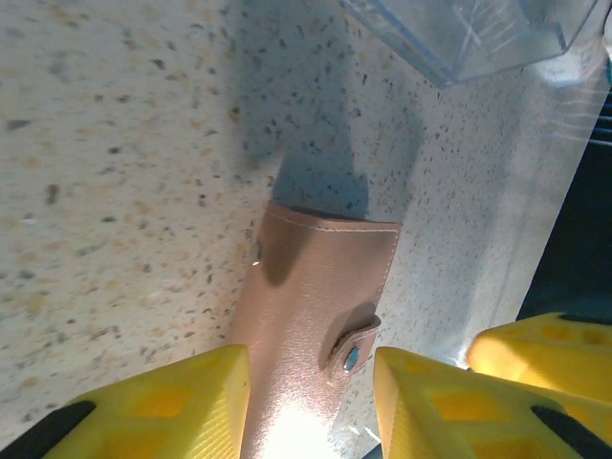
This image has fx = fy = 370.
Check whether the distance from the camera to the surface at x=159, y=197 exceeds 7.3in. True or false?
False.
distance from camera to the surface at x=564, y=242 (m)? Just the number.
0.603
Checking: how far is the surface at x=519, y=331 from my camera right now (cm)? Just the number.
14.1
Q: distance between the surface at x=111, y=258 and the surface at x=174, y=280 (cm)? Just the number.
1.9
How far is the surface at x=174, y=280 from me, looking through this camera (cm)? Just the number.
10.4
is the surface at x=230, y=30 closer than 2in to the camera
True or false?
False.
